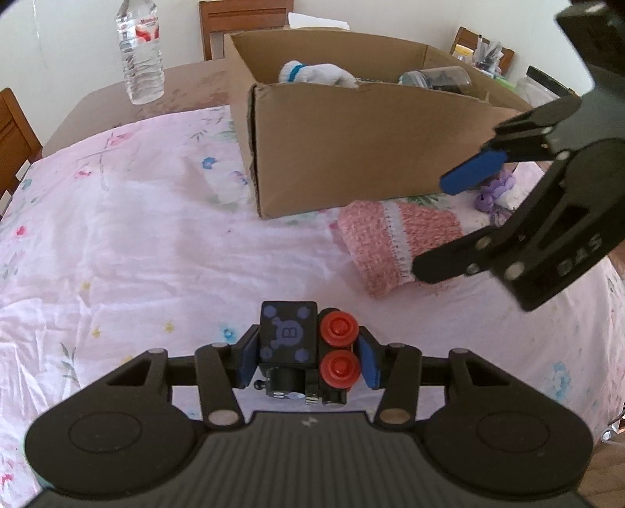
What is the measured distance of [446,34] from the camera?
42.03 inches

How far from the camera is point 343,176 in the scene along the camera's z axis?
204mm

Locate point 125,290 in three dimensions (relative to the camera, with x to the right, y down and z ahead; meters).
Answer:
(-0.127, 0.019, 0.171)

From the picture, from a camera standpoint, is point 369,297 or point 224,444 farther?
point 369,297

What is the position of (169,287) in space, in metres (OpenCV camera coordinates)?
(-0.093, 0.016, 0.177)

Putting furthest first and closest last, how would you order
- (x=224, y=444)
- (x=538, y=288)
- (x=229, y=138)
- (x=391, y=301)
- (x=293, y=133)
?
(x=229, y=138) > (x=391, y=301) > (x=293, y=133) > (x=538, y=288) > (x=224, y=444)

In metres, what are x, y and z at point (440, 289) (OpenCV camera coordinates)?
(0.095, 0.019, 0.196)

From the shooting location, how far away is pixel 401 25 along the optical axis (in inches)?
40.21

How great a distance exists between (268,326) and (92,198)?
22.5 centimetres

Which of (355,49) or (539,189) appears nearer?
(539,189)

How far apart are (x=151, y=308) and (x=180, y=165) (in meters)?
0.153

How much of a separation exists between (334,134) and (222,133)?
0.596ft

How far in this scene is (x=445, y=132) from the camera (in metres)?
0.189

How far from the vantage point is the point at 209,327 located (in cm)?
16.5

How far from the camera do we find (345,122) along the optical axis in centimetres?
16.5

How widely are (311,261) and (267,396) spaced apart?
0.095 metres

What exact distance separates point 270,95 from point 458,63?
1.030 feet

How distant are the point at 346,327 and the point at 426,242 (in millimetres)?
80

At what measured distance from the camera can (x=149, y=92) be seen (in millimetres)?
354

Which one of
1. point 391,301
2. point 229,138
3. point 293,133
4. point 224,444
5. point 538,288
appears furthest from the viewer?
point 229,138

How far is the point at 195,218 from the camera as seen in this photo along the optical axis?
214mm

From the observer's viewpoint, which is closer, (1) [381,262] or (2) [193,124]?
(1) [381,262]

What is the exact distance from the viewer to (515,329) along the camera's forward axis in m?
0.178
